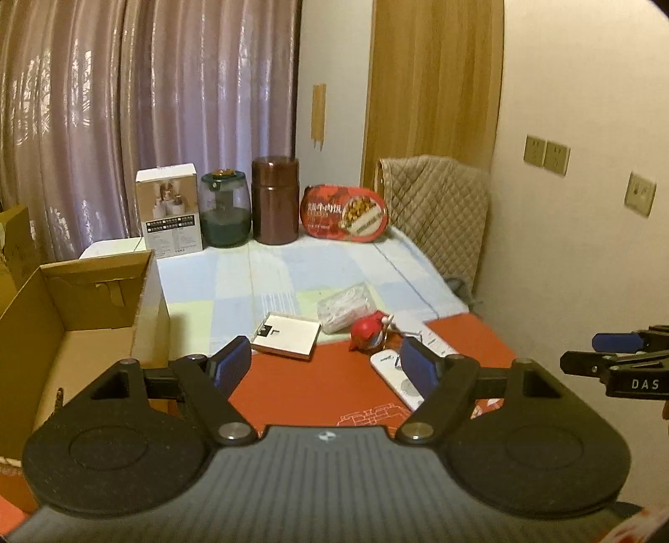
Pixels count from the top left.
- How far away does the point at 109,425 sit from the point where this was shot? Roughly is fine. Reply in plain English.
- That's 5 cm.
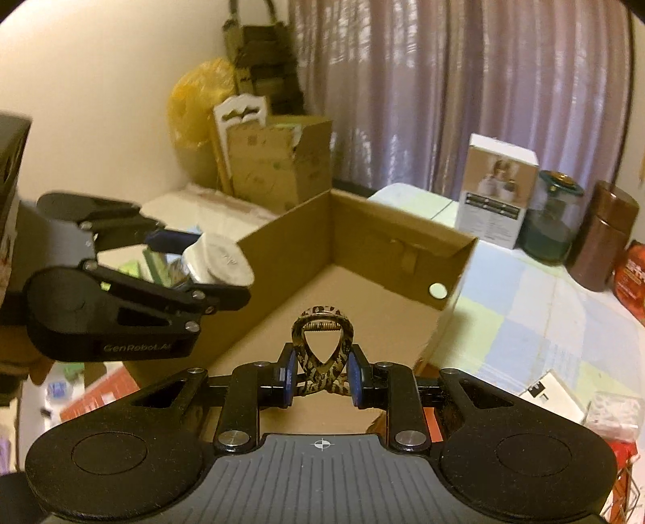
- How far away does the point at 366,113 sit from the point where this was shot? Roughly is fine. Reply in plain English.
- That's 148 cm.
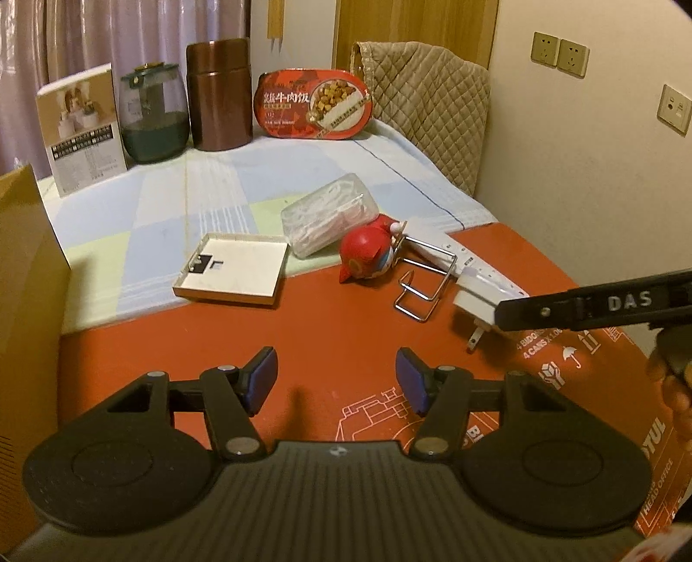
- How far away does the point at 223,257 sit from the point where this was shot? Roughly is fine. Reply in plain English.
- That's 29 cm.
